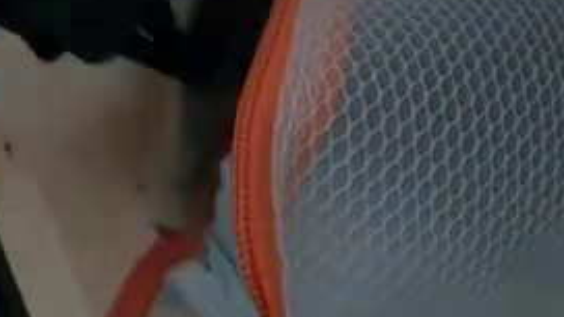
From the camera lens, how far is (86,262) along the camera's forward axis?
1.018ft

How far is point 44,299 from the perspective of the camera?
0.313m

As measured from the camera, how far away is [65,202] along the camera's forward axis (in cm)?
31.7

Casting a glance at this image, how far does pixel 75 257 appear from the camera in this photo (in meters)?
0.312

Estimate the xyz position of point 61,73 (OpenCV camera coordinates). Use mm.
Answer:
(-109, -42, 327)

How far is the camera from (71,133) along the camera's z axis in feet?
1.053

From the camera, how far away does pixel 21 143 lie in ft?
1.072

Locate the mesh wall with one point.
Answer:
(515,123)

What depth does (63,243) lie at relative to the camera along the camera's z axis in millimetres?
315

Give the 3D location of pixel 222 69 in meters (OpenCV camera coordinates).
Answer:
(-0.027, -0.039, 0.300)

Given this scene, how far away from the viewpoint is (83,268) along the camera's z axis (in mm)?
310
